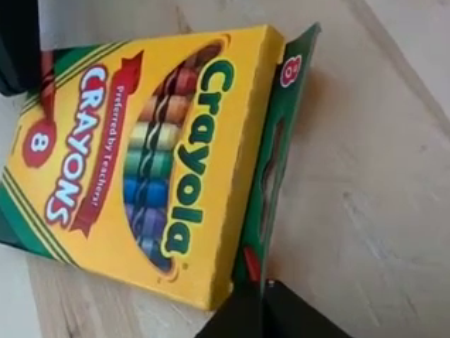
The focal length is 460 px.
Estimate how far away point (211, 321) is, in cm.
8.1
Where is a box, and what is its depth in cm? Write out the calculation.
Position in the image: (132, 167)
Edge pixels: (104, 273), (183, 35)
Span in pixels = sqrt((183 - 104)^2 + (273 - 35)^2) = 251 px
True span: about 7.0 cm
Depth = focal length * true span / span in pixels = 460 * 7.0 / 251 = 12.8 cm
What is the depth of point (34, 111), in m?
0.159
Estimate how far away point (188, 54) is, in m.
0.125
